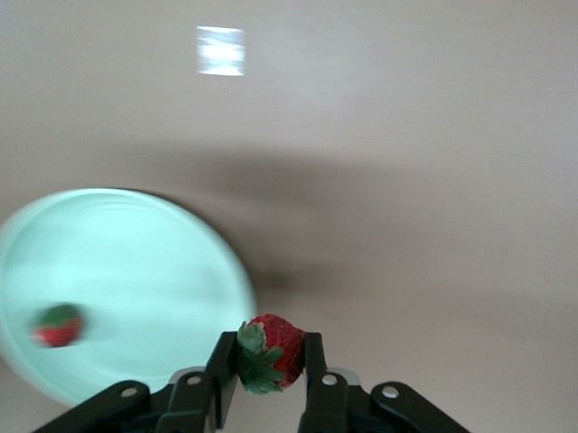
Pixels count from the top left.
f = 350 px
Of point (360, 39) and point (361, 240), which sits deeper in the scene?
I'd go with point (361, 240).
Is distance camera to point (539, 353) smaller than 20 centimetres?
no
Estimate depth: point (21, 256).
I'd say 26.6 centimetres.
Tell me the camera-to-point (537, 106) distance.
Its depth is about 24.9 centimetres.
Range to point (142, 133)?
Approximately 25.4 centimetres.
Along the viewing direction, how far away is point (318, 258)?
Somewhere near 28.2 centimetres.
